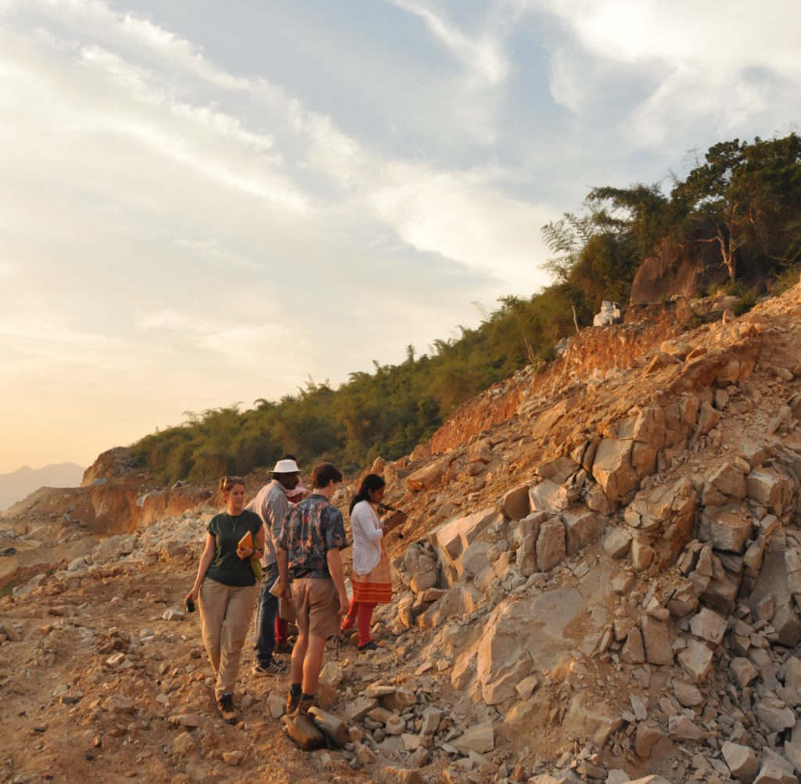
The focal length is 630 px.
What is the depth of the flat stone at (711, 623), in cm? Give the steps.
Endpoints: (691, 618), (725, 634)
Real size ≈ 25.6 cm
Apparent size = √((725 - 691)² + (634 - 618)²) = 38 px
Distance = focal length × real size / apparent size = 630 × 25.6 / 38 = 424.4 cm
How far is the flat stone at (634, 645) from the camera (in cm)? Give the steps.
Endpoints: (633, 626), (633, 665)
Real size ≈ 25.8 cm
Apparent size = 665 - 626 = 39 px
Distance = focal length × real size / apparent size = 630 × 25.8 / 39 = 416.8 cm
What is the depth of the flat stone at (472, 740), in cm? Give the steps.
Endpoints: (449, 743), (494, 732)
Real size ≈ 28.9 cm
Apparent size = √((494 - 449)² + (743 - 732)²) = 46 px
Distance = focal length × real size / apparent size = 630 × 28.9 / 46 = 395.8 cm
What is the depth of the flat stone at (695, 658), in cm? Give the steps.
Endpoints: (707, 645), (686, 673)
Real size ≈ 22.9 cm
Apparent size = √((707 - 686)² + (673 - 645)²) = 35 px
Distance = focal length × real size / apparent size = 630 × 22.9 / 35 = 412.2 cm
